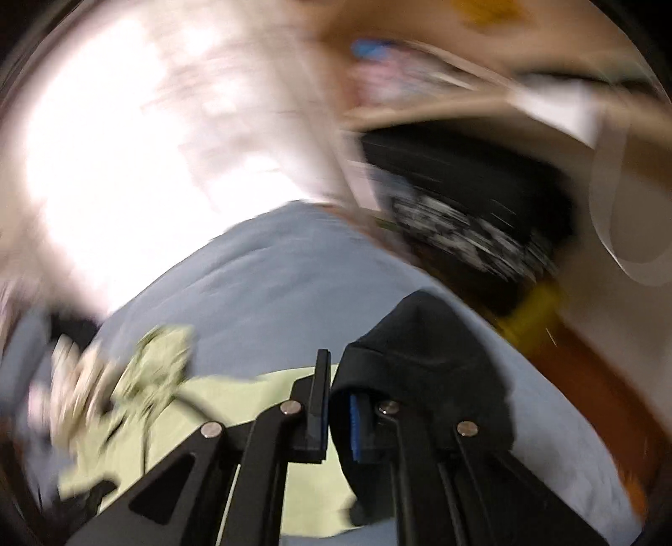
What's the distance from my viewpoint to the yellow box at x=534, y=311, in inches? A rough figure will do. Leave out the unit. 23
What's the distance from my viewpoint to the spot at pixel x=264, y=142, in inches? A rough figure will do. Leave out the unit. 40
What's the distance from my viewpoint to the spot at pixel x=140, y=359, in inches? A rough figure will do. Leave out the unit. 19
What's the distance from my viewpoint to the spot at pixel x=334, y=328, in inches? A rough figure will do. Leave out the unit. 16
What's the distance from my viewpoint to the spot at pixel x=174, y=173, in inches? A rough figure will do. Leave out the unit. 38
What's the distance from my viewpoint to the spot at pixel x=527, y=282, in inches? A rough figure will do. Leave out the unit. 20
